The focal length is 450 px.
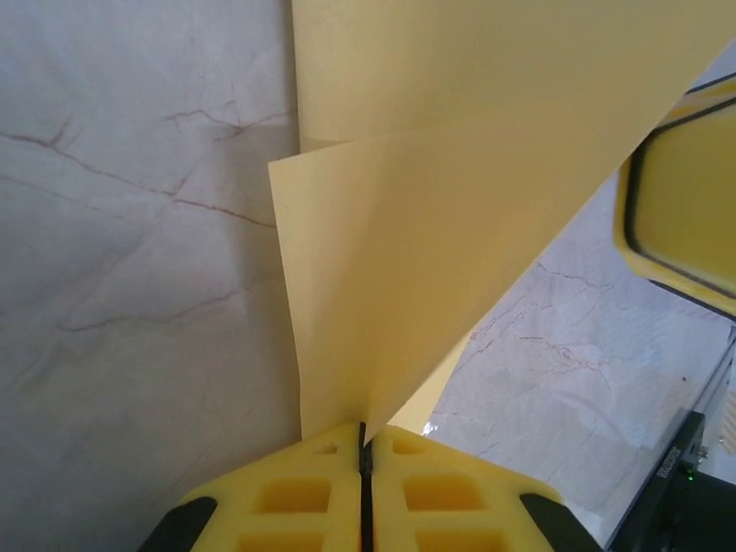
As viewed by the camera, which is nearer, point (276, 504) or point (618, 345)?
point (276, 504)

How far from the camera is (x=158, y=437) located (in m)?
0.07

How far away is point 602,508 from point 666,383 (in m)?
0.12

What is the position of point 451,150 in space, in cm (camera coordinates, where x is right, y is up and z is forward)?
(1.4, 2.0, 7.1)

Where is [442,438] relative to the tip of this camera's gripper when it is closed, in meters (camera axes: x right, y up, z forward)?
(0.021, -0.008, 0.026)

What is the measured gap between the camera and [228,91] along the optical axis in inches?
2.56

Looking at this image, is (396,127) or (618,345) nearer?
(396,127)

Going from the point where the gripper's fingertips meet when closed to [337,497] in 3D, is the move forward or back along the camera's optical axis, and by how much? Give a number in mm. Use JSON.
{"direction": "back", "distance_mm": 30}

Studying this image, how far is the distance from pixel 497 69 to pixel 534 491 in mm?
62

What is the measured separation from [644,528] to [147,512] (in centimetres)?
32.8

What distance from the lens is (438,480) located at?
0.07m

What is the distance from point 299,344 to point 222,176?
31 millimetres

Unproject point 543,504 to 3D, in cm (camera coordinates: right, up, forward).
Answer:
(2.4, -3.1, 6.0)

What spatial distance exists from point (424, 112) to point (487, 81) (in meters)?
0.01

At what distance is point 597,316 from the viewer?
189 millimetres

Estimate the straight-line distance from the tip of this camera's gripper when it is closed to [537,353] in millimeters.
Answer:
85

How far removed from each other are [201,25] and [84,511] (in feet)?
0.22

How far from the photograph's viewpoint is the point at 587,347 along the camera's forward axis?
0.609ft

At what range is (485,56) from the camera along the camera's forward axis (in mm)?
67

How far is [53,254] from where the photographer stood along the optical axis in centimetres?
5.3

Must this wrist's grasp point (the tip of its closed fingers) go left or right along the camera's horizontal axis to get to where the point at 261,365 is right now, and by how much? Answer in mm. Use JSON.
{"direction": "left", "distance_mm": 18}

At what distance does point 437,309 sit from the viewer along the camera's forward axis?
79 millimetres

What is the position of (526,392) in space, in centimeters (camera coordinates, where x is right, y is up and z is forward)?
(5.5, -3.9, 15.2)

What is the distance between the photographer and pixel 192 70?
6.1 cm

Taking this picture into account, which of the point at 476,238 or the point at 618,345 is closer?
the point at 476,238
